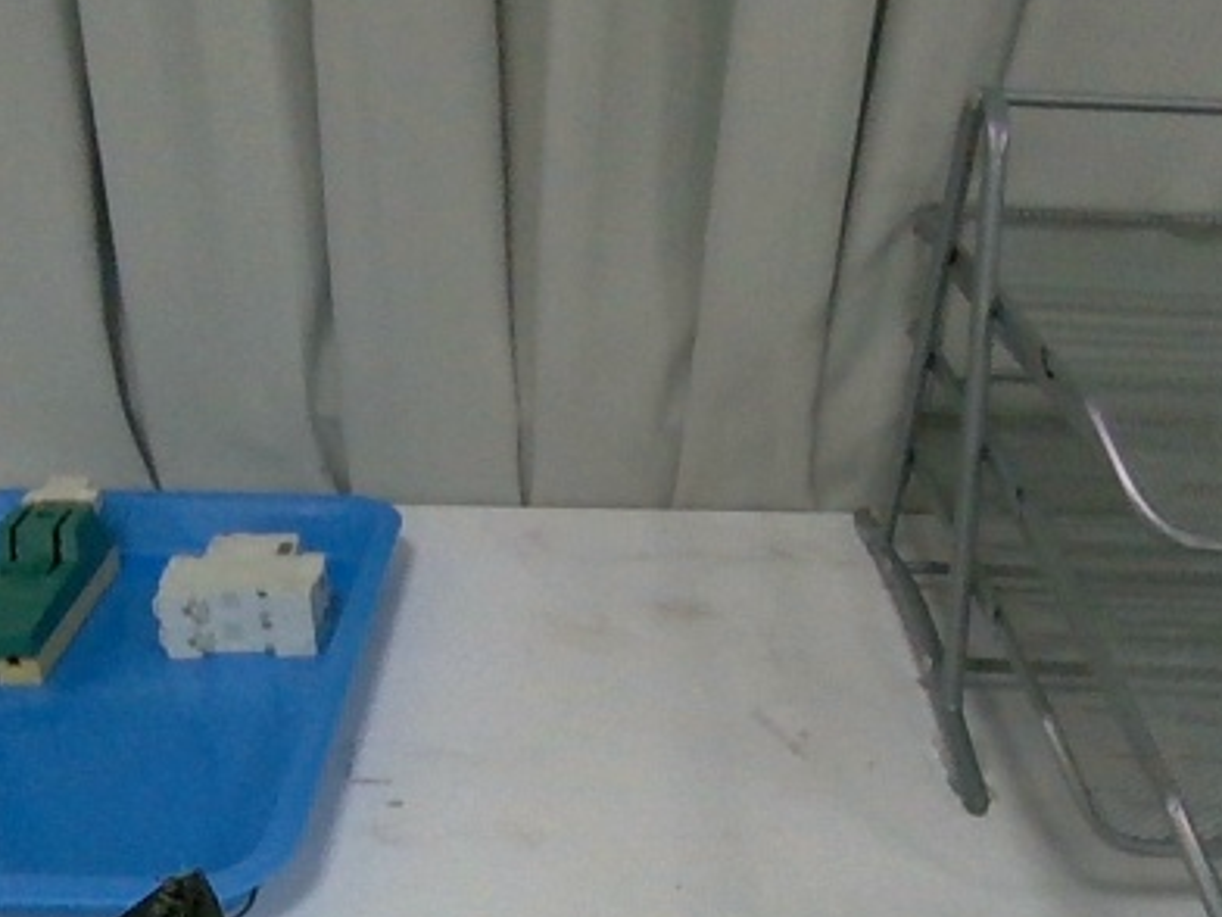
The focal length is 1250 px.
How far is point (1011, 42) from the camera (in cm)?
60.6
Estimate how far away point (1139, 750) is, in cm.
37.2
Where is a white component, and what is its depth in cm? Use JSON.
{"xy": [250, 594], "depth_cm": 60.1}
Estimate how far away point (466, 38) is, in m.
0.599
